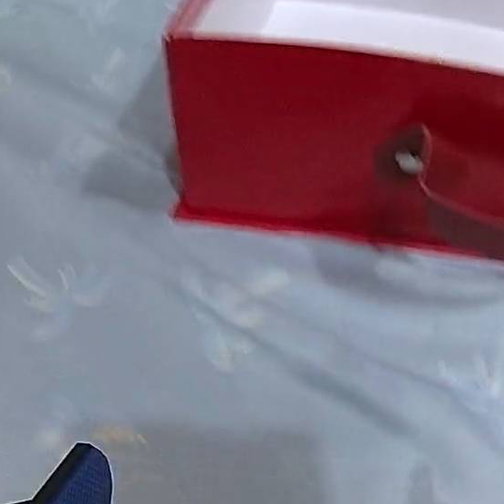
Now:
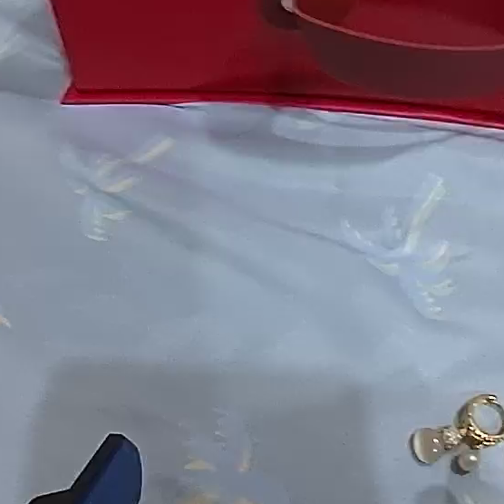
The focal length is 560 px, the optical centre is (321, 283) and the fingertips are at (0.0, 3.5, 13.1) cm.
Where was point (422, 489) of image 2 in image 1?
out of view
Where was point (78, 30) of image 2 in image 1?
[196, 156]
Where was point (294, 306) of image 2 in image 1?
[401, 440]
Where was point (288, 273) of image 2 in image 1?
[397, 411]
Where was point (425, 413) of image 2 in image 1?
out of view
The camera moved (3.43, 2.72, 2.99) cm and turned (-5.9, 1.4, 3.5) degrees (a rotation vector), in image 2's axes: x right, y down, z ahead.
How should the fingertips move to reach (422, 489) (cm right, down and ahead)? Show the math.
Same point in image 1: out of view, so can't triangulate
Depth ~ 13.8 cm
Right of the camera ~ 2.7 cm
Down from the camera ~ 5.4 cm
From the fingertips = (right, down, depth) - fingertips = (2.7, 5.4, 13.8) - (0.0, 3.5, 13.1) = (2.7, 1.9, 0.7) cm
Between the fingers? no
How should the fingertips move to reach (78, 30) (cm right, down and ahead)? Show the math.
Same point in image 1: (196, 156)
Lens distortion: too large to triangulate
Depth ~ 18.7 cm
Right of the camera ~ -9.4 cm
Down from the camera ~ -9.8 cm
From the fingertips = (right, down, depth) - fingertips = (-9.4, -9.8, 18.7) - (0.0, 3.5, 13.1) = (-9.4, -13.3, 5.6) cm
Between the fingers? no
